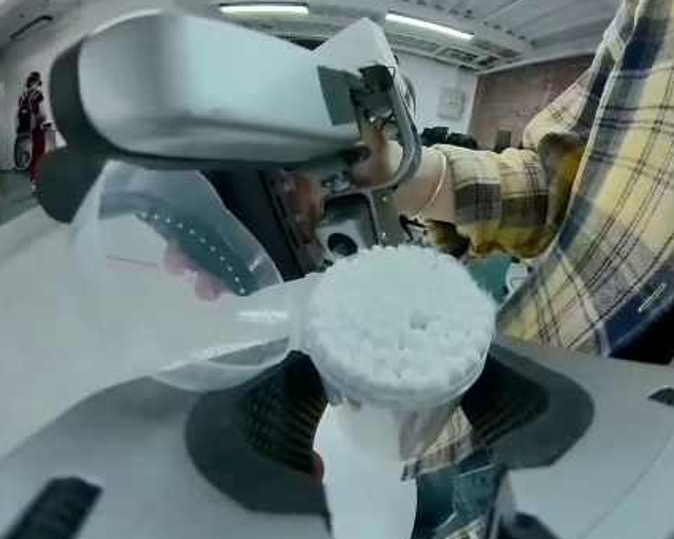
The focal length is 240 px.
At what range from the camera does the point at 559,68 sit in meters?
1.538

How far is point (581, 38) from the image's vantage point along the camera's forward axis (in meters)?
1.093

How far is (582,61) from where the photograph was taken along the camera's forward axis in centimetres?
116.9

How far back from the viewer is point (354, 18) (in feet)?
8.110

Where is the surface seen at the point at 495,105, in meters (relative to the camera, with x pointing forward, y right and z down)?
(2.975, 2.743, -2.857)

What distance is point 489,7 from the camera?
1.404m

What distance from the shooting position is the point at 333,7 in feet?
7.424

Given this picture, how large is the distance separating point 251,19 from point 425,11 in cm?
286.4

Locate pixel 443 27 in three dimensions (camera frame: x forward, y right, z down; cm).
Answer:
(181.9, 119.0, -296.9)

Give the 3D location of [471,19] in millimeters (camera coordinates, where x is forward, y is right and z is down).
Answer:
(1825, 1719, -3414)

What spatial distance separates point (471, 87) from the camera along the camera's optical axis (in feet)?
11.613

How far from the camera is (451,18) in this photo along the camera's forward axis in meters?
1.881

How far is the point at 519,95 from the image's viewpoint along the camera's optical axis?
2380mm
